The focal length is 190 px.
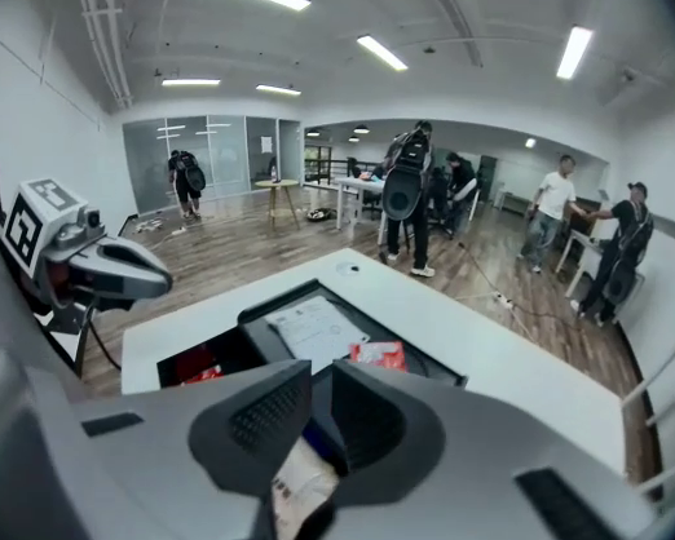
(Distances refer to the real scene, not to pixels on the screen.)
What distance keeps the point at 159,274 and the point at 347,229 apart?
2.814m

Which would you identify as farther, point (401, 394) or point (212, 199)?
point (212, 199)

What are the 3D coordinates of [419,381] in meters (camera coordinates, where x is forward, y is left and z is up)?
(0.076, -0.036, -0.049)

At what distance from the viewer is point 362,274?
483 millimetres

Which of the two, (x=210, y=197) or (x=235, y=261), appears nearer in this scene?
(x=235, y=261)

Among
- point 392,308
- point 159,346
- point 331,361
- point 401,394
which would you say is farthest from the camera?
point 392,308

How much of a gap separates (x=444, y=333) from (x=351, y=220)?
305.0cm

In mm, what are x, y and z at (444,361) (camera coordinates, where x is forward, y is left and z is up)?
(276, -169, -144)

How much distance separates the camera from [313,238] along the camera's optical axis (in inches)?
100.14

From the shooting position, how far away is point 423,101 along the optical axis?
3.103m

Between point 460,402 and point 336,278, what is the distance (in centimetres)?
41.0

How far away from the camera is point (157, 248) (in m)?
2.032

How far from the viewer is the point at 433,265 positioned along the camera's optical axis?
2133 millimetres

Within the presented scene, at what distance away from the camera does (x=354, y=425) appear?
0.275 ft

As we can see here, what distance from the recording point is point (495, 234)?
10.921 feet

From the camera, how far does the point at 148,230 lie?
253.1 cm

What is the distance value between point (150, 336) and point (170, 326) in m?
0.041

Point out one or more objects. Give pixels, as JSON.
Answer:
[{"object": "beige packet", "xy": [295, 492]}]
